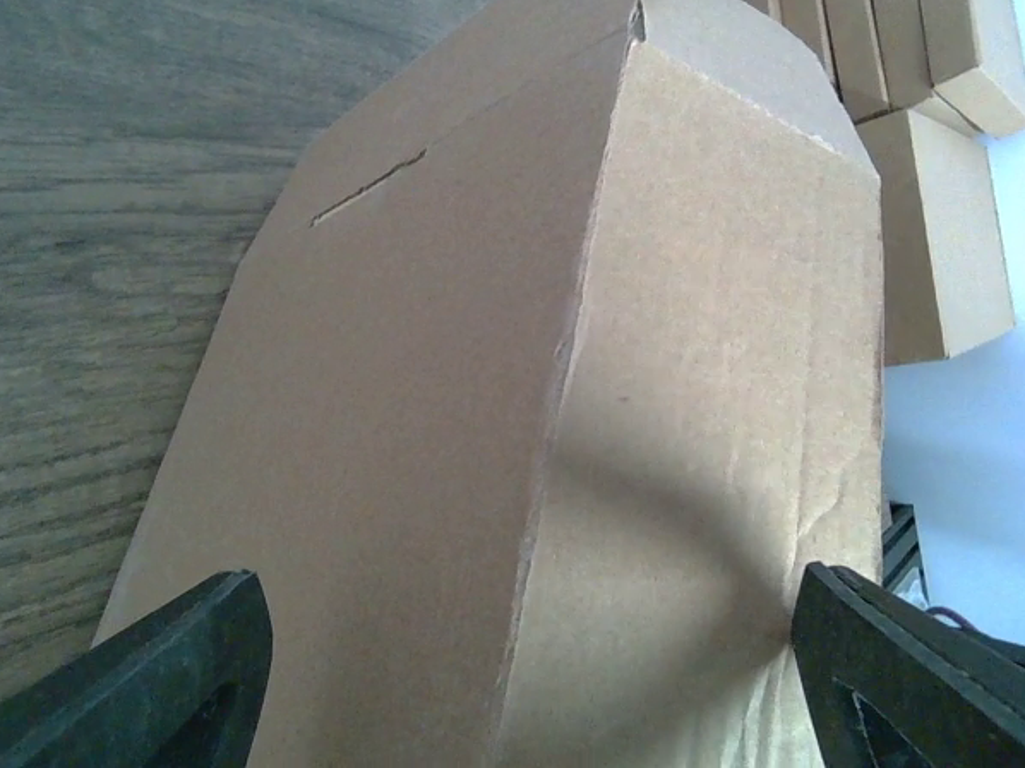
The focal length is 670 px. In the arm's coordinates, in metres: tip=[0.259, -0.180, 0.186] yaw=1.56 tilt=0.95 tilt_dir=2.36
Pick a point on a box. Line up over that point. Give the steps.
Box: at (527, 432)
Spot straight below the gripper: (532, 607)
Gap right in the picture ~ -0.007 m
Gap up in the picture ~ 0.024 m
Picture right, in the arm's axes = (cos(yaw), sin(yaw)) = (cos(1.56), sin(1.56)) = (0.011, 1.000)
Picture up, in the arm's axes = (-sin(yaw), cos(yaw)) = (-1.000, 0.011)
Move = gap right * picture right + gap up * picture up = -0.007 * (0.011, 1.000) + 0.024 * (-1.000, 0.011) = (-0.024, -0.007) m
Target = tip + move = (0.259, -0.180) + (-0.024, -0.007) = (0.235, -0.187) m
Length of the move = sqrt((-0.024)**2 + (-0.007)**2) = 0.025 m
Already lined up (within 0.02 m)? 0.025 >= 0.02, so no
